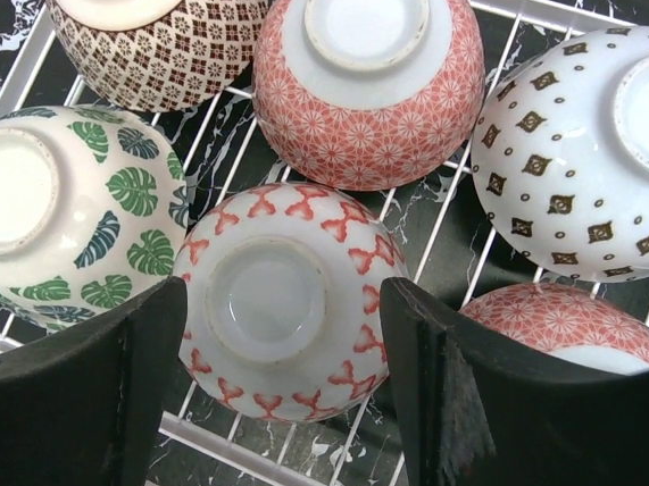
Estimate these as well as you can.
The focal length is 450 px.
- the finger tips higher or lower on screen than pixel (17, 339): higher
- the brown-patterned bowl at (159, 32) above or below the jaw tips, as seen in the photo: above
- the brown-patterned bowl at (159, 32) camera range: 20 cm
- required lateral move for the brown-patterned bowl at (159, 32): left
